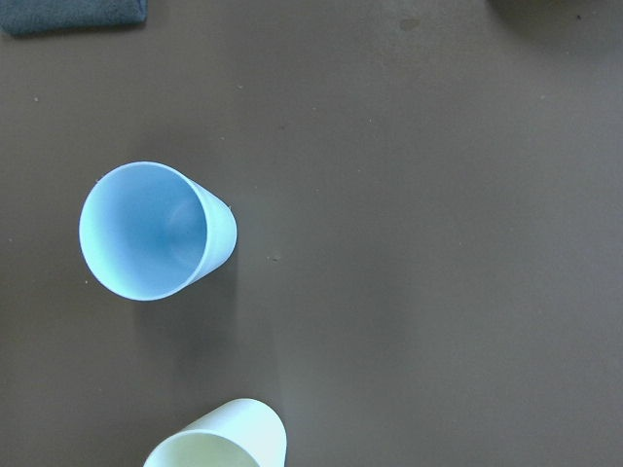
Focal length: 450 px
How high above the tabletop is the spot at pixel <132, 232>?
Approx. 4.0 cm
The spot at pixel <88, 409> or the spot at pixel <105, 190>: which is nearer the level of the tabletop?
The spot at pixel <88, 409>
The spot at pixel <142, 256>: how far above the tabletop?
Approx. 3.5 cm
